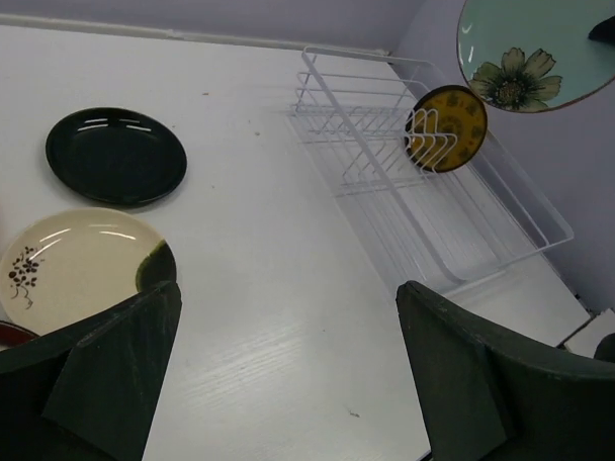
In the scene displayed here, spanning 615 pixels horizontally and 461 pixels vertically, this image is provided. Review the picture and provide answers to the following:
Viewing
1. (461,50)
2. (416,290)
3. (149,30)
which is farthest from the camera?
(149,30)

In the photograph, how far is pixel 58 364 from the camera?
0.075m

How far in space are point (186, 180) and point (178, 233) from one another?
8.0 cm

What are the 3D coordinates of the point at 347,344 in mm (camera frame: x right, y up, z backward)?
(46, -132, -457)

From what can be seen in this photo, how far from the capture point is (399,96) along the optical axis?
85.8cm

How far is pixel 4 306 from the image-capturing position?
32.6 centimetres

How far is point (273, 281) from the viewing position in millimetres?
463

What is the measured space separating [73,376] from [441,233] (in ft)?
2.071

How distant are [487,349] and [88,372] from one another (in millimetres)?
85

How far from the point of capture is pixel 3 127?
1.412 feet

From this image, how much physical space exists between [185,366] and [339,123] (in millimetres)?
493

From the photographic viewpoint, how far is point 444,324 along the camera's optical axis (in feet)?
0.325

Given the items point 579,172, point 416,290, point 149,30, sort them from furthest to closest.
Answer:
point 579,172, point 149,30, point 416,290

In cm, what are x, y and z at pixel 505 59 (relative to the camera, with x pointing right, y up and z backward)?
(24.1, 20.9, -48.5)

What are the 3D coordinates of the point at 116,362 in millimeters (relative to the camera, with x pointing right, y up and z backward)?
(-48, -33, -98)

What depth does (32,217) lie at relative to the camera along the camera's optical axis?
0.388m

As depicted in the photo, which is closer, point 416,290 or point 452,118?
point 416,290

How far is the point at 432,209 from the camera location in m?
0.675

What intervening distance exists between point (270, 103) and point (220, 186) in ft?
0.718

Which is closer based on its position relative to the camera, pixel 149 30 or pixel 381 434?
pixel 381 434

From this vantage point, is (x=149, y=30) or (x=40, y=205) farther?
(x=149, y=30)

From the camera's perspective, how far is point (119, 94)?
0.531m

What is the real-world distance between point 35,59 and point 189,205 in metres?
0.283
